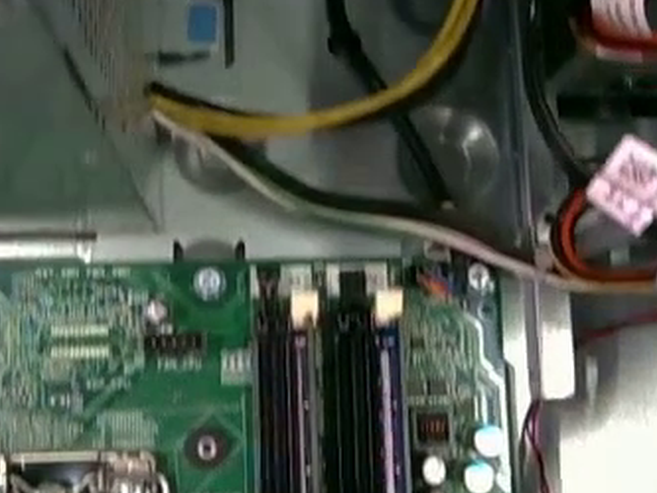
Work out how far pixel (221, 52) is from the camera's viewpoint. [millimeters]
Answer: 231 mm
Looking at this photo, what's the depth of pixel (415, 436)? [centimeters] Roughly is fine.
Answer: 20 cm
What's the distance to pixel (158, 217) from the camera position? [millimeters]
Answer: 207 mm
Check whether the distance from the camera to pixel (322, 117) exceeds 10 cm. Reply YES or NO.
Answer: YES
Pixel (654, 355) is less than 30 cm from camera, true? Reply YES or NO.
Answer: YES
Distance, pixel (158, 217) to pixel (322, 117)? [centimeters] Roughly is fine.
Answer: 5 cm
